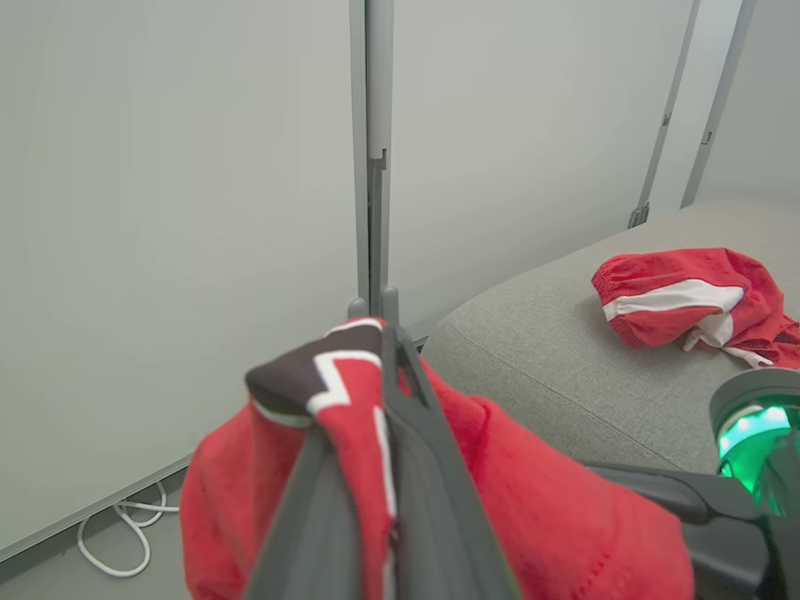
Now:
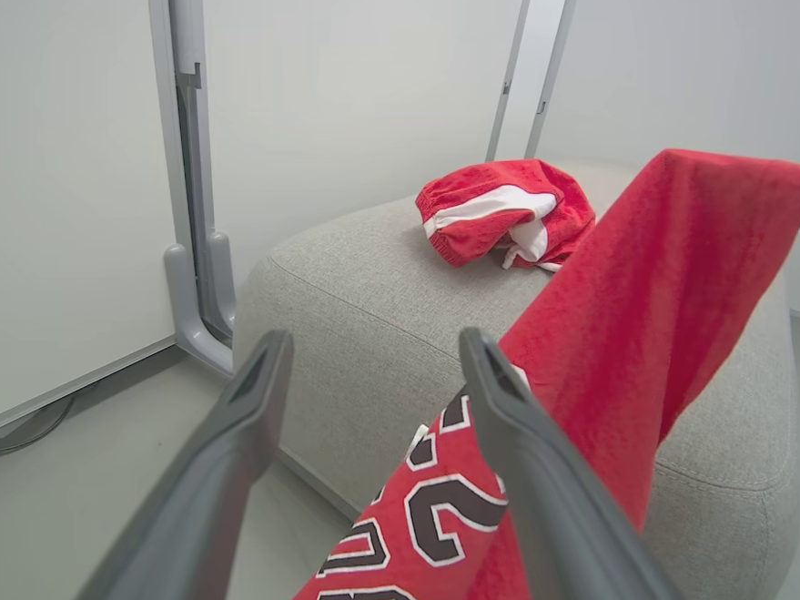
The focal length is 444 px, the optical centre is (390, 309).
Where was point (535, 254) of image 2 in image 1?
[719, 340]
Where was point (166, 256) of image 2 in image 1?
[349, 308]
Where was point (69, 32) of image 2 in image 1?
[297, 141]
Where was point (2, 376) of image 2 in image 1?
[231, 406]
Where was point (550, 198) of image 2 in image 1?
[737, 290]
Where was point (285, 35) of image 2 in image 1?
[456, 112]
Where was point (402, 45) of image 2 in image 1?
[560, 99]
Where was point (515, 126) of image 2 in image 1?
[675, 156]
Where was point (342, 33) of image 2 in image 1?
[505, 100]
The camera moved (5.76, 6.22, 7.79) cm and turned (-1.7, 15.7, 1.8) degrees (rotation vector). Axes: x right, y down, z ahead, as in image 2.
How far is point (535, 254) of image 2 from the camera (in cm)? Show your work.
In image 1: (719, 340)
Lens distortion: small
Without the rotation = (719, 340) rotated by (1.7, -15.7, -1.8) degrees = (559, 316)
Disparity in y = 316 - 254 = 62 px
Pixels from centre = 316 - 309 = 7 px
Depth = (focal length × move down - pixels from centre × move ahead) / disparity = (444 × 6.22 - 7 × 7.79) / 62 = (2761.68 - 54.53) / 62 = 2707.15 / 62 = 43.7 cm
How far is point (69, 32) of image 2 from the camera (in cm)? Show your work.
In image 1: (297, 141)
Lens distortion: too large to triangulate
Depth by eye ≈ 47.3 cm
